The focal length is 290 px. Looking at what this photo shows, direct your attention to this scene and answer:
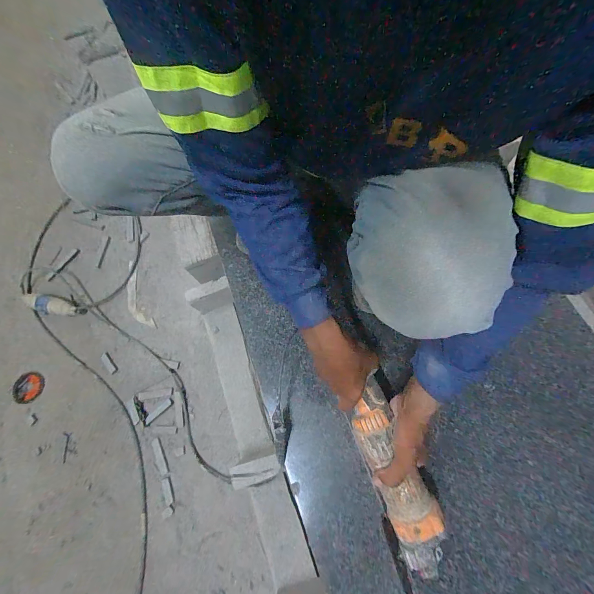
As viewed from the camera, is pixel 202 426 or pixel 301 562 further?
pixel 202 426

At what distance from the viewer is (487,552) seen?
46.2cm

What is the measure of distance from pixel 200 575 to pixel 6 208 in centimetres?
128.4

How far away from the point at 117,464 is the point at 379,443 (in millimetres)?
641

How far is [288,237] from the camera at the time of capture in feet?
1.18

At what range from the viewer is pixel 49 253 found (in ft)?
2.91

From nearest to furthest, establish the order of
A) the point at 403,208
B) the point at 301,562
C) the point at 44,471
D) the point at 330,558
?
the point at 403,208, the point at 330,558, the point at 301,562, the point at 44,471

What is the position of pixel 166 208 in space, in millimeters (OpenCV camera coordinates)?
(-175, -119, 386)

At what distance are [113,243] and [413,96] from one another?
0.93 metres

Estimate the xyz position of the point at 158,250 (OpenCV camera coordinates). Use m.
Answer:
(-0.423, -0.141, 0.875)

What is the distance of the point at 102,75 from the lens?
1171mm

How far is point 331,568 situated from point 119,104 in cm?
72.8

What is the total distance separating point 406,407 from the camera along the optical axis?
399 millimetres

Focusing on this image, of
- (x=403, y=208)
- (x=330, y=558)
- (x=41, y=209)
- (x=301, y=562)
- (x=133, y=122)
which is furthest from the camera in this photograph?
(x=41, y=209)

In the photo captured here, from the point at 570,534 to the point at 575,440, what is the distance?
0.14 metres

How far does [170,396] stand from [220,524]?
30.7cm

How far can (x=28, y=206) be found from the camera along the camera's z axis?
1.09m

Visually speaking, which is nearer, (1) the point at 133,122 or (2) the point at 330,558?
(1) the point at 133,122

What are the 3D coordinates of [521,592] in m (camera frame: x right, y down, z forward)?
(0.346, 0.454, 0.442)

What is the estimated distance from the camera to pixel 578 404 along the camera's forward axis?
51.8cm

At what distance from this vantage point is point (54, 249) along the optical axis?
897 millimetres

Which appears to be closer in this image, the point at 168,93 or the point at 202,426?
the point at 168,93

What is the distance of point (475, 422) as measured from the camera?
1.732ft
